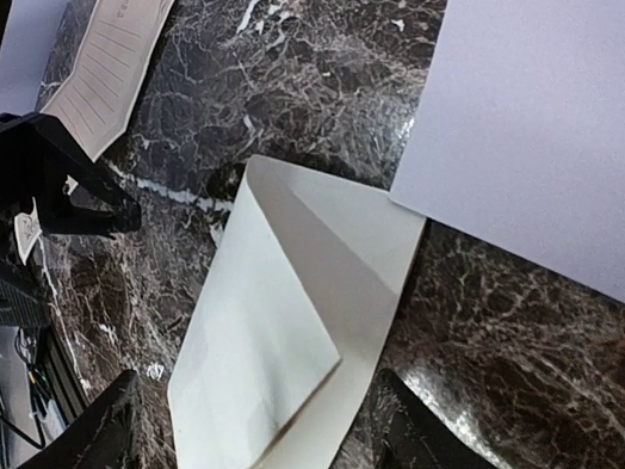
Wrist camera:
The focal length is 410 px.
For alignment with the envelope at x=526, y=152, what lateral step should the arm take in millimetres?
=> 77 millimetres right
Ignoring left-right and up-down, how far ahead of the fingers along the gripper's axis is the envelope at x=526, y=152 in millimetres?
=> 31 millimetres
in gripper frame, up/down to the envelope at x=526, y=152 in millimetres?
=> 53 millimetres up
